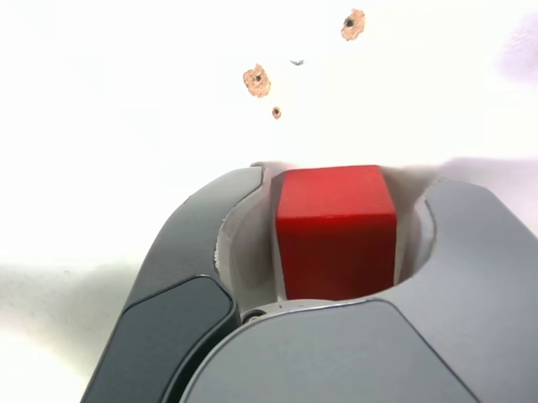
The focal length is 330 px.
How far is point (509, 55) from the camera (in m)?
0.108
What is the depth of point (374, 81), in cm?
11.8
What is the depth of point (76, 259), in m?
0.186
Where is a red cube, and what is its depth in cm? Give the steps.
Pixel: (334, 211)
Opposite edges: (276, 237), (395, 229)
Span in pixels = sqrt((395 - 276)**2 + (237 - 229)**2) = 119 px
Physical span ~ 3.9 cm
Distance from the camera = focal length * physical span / span in pixels = 330 * 3.9 / 119 = 10.8 cm
